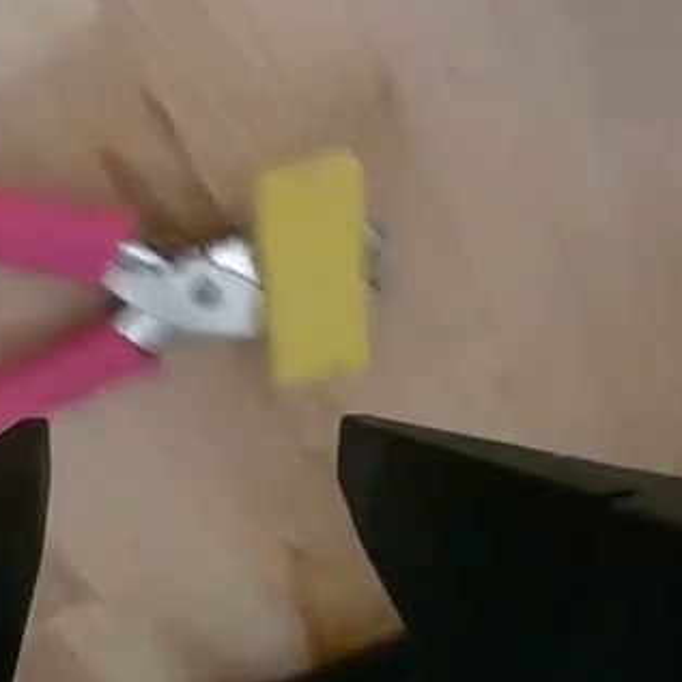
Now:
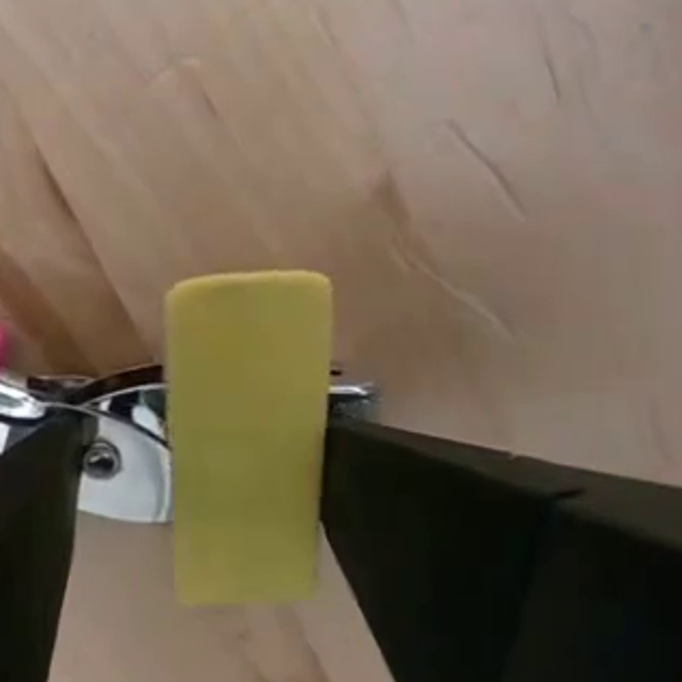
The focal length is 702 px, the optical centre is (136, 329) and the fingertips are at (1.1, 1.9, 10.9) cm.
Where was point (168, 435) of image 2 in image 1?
[258, 275]
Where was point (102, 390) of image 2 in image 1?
[205, 246]
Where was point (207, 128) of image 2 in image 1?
[264, 61]
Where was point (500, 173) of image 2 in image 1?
[458, 73]
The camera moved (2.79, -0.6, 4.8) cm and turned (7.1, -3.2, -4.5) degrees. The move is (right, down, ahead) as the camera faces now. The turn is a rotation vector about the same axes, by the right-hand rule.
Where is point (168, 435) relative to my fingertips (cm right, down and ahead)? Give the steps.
In image 1: (258, 275)
Lens distortion: small
Corrected for the turn = (258, 275) rotated by (-7.1, 3.2, 4.5) degrees = (299, 373)
Disparity in x = 299 − 168 = 131 px
Pixels from centre = 299 − 136 = 163 px
Depth = (focal length × move right − pixels from centre × move ahead) / disparity = (702 × 2.79 − 163 × 4.8) / 131 = (1958.58 − 782.4) / 131 = 1176.18 / 131 = 9.0 cm
Right of the camera = (x − centre x) × depth / focal length = (168 − 136) × 9.0 / 702 = 0.4 cm
Down from the camera = (y − centre y) × depth / focal length = (435 − 329) × 9.0 / 702 = 1.4 cm
From the fingertips = (right, down, depth) − fingertips = (0.4, 1.4, 9.0) − (1.1, 1.9, 10.9) = (-0.7, -0.5, -1.9) cm
If I closed now, would that point be between the fingertips? maybe
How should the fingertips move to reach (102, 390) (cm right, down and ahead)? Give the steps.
In image 1: (205, 246)
Lens distortion: small
Corrected for the turn = (205, 246) rotated by (-7.1, 3.2, 4.5) degrees = (247, 340)
Disparity in x = 247 − 102 = 145 px
Pixels from centre = 247 − 136 = 111 px
Depth = (focal length × move right − pixels from centre × move ahead) / disparity = (702 × 2.79 − 111 × 4.8) / 145 = (1958.58 − 532.8) / 145 = 1425.78 / 145 = 9.8 cm
Right of the camera = (x − centre x) × depth / focal length = (102 − 136) × 9.8 / 702 = -0.5 cm
Down from the camera = (y − centre y) × depth / focal length = (390 − 329) × 9.8 / 702 = 0.9 cm
From the fingertips = (right, down, depth) − fingertips = (-0.5, 0.9, 9.8) − (1.1, 1.9, 10.9) = (-1.6, -1.0, -1.1) cm
If I closed now, would that point be between the fingertips? maybe
